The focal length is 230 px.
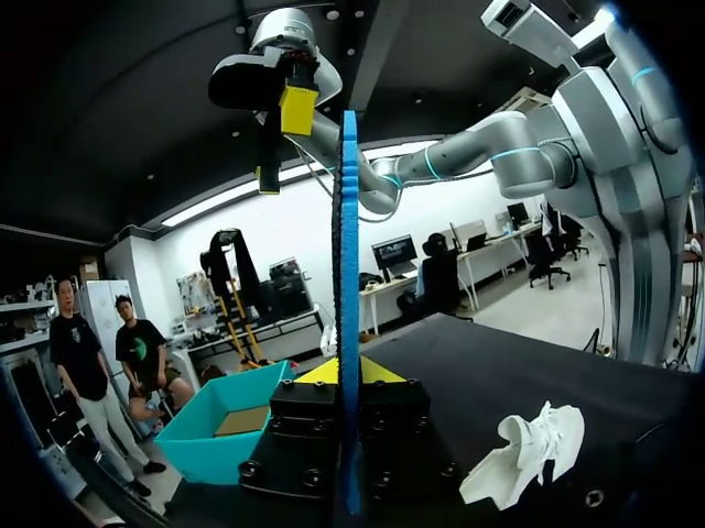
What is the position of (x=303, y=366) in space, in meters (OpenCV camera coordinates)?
(-0.641, 1.321, 2.921)

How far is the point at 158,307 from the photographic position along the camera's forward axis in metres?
2.527

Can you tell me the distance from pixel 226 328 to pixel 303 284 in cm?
115.4

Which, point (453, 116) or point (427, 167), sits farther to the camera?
point (453, 116)

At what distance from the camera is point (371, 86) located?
6.664 feet

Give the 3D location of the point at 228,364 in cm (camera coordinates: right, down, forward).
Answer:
(-179.0, 139.5, 287.0)

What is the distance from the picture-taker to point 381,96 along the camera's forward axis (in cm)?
265.6

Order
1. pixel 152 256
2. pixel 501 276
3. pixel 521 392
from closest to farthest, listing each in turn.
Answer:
pixel 521 392, pixel 152 256, pixel 501 276

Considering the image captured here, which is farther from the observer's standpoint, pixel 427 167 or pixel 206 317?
pixel 206 317

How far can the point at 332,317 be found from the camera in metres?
3.154

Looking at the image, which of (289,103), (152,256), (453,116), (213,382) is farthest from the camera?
(453,116)

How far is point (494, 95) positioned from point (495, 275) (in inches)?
128.33

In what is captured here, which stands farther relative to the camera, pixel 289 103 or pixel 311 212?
pixel 311 212

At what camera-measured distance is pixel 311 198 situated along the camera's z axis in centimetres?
318.5

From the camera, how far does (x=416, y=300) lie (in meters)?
2.503

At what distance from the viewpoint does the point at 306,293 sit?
272.8cm

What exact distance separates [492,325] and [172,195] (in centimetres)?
443.1

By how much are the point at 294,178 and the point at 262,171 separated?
3.214m

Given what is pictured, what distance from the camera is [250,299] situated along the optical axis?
219.2 centimetres

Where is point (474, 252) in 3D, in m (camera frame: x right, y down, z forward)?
(1.693, -0.235, 2.874)

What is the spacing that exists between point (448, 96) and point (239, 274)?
13.231ft

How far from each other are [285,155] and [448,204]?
2630 mm

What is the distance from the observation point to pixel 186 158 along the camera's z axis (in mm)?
2434
